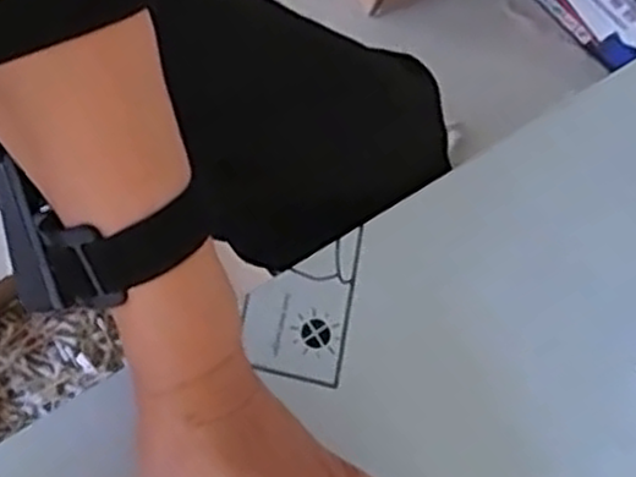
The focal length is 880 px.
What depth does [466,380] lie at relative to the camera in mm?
439

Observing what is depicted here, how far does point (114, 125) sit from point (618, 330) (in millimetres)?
274

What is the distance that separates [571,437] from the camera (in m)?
0.440

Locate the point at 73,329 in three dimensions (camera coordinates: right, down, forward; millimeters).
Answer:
(-216, 81, 748)

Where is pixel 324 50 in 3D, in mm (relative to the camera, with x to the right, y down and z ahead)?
(1, -100, 477)

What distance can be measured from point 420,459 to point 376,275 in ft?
0.293

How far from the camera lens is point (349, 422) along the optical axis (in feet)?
1.363

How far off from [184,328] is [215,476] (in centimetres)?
5.6

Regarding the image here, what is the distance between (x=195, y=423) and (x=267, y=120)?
0.221m

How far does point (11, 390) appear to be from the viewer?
2.375 feet

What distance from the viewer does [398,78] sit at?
47.9 cm

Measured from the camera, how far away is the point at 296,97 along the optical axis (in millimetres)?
492

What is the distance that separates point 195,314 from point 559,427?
0.201m

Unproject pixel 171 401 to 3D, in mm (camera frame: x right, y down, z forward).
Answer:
(-56, 62, 328)

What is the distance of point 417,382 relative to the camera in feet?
1.420

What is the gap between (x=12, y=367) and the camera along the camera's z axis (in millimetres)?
728

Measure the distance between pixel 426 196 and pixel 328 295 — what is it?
7.9 cm

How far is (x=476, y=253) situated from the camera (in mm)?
467
